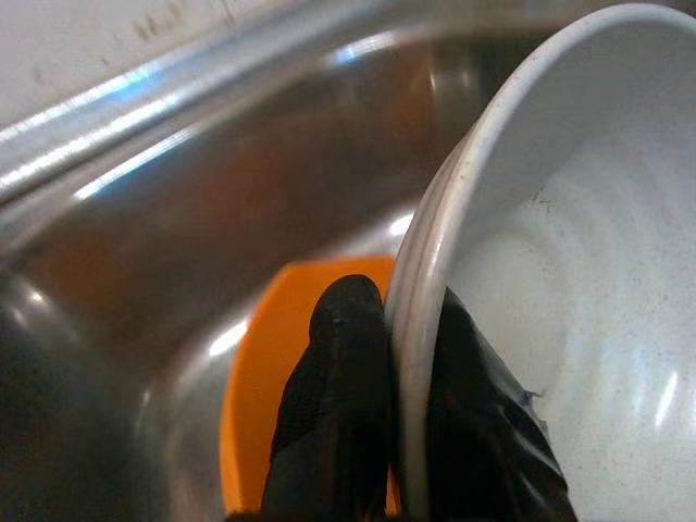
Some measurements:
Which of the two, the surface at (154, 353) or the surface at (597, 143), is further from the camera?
The surface at (154, 353).
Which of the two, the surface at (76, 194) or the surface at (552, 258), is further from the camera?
The surface at (76, 194).
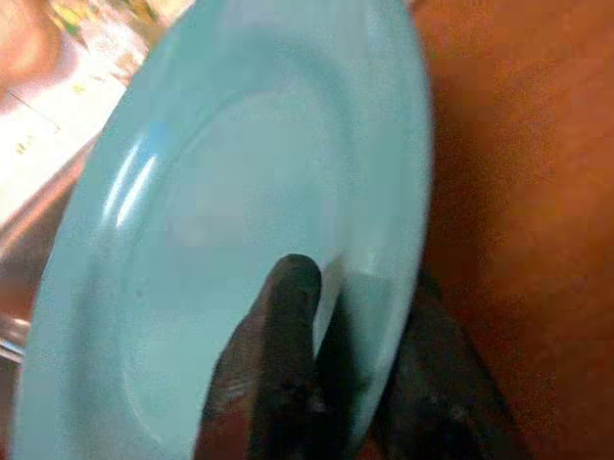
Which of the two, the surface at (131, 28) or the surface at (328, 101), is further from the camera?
The surface at (131, 28).
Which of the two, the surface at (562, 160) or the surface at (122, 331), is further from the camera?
The surface at (122, 331).
